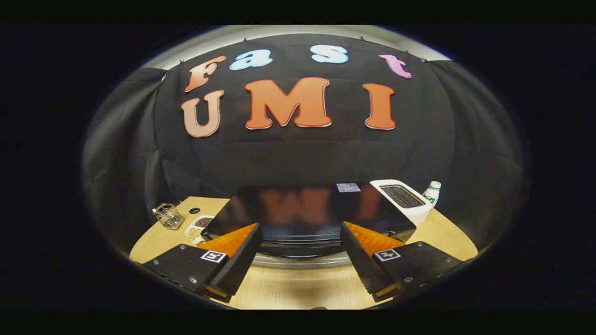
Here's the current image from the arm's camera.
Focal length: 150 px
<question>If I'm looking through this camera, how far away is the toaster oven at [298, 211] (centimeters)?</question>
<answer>approx. 28.7 cm</answer>
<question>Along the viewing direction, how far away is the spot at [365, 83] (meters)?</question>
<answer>approx. 0.552 m</answer>
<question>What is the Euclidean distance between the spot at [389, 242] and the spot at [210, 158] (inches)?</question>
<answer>approx. 34.4 in</answer>
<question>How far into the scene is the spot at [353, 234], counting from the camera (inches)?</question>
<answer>approx. 4.8 in</answer>
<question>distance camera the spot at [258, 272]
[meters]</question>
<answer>approx. 0.278 m</answer>
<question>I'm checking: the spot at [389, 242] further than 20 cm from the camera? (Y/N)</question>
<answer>N</answer>
